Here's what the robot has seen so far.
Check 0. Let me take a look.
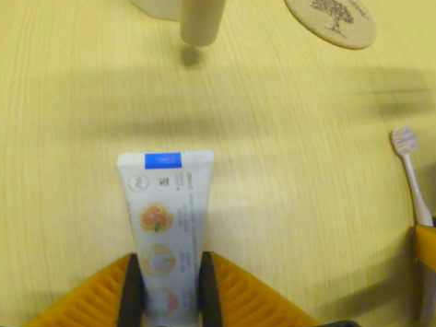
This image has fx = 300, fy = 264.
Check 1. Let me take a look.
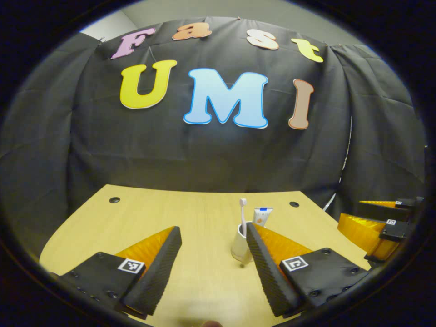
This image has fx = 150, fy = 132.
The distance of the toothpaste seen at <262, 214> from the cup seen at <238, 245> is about 124 mm.
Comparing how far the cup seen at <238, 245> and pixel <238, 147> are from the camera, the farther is pixel <238, 147>.
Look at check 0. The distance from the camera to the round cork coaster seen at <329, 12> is 210 mm.
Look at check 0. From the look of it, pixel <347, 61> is 204 mm from the camera.
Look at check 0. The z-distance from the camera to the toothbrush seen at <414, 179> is 187 mm.
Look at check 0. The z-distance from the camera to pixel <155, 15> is 179 mm.
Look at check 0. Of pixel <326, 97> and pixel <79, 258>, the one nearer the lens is pixel <79, 258>.
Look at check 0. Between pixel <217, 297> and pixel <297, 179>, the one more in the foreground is pixel <217, 297>.
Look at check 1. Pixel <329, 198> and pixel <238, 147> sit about 895 mm from each other.
